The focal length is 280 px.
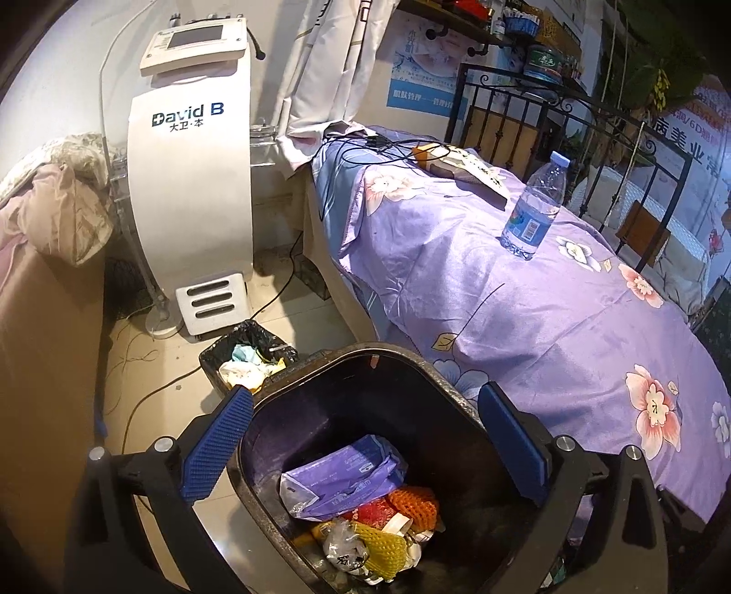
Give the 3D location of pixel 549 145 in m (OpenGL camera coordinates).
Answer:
(1.169, 1.036, -1.296)

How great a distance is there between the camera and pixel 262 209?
120.6 cm

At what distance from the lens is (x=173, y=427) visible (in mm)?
669

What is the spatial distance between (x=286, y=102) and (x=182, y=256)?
2.002 ft

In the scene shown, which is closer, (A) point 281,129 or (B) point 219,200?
(B) point 219,200

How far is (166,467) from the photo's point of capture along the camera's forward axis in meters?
0.05

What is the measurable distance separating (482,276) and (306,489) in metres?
0.36

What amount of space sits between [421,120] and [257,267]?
3.777ft

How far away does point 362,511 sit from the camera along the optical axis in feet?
0.97

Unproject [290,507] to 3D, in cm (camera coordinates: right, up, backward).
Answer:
(-9.8, -25.4, -28.0)

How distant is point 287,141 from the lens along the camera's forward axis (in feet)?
2.64

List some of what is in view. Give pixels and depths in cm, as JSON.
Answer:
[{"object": "bed", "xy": [548, 320], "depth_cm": 28.4}, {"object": "dark trash bin", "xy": [361, 361], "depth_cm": 27.7}, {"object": "tissue box", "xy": [462, 169], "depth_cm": 56.4}, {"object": "white machine", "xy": [192, 183], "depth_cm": 57.2}, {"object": "purple wrapper", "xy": [347, 480], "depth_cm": 32.9}, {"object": "small black-lined bin", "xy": [247, 357], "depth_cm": 64.8}]

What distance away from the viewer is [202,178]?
579mm

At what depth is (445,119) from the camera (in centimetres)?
130.7

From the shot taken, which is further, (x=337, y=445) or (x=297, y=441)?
(x=337, y=445)

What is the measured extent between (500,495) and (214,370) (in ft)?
2.04

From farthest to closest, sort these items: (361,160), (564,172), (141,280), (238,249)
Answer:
(141,280) → (238,249) → (361,160) → (564,172)

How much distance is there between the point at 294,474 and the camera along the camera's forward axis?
1.087ft
